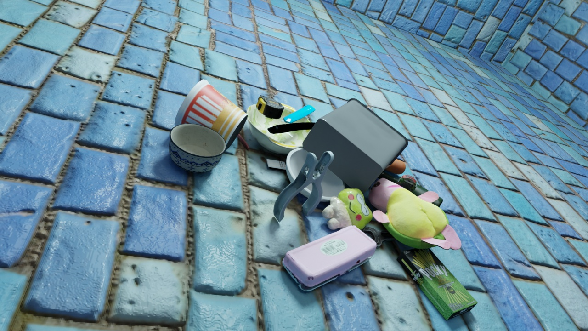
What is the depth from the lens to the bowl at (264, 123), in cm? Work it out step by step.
Opposite edges: (249, 129), (309, 130)
Real size across the line of sight: about 15.1 cm
Size in pixels = sqrt((309 - 249)^2 + (130 - 129)^2) = 60 px
Focal length: about 420 px
Depth = focal length * real size / size in pixels = 420 * 15.1 / 60 = 105.7 cm
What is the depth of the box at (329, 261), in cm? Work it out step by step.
Opposite edges: (290, 275), (370, 237)
Real size across the line of sight: about 16.4 cm
Size in pixels = sqrt((370 - 290)^2 + (275 - 237)^2) = 89 px
Depth = focal length * real size / size in pixels = 420 * 16.4 / 89 = 77.4 cm
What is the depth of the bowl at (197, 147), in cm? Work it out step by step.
Opposite edges: (168, 147), (225, 147)
Real size across the line of sight: about 11.6 cm
Size in pixels = 225 - 168 = 57 px
Depth = focal length * real size / size in pixels = 420 * 11.6 / 57 = 85.5 cm
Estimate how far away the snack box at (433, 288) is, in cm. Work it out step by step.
Opposite edges: (400, 248), (457, 315)
Real size across the line of sight: about 17.5 cm
Size in pixels = sqrt((457 - 400)^2 + (315 - 248)^2) = 88 px
Depth = focal length * real size / size in pixels = 420 * 17.5 / 88 = 83.5 cm
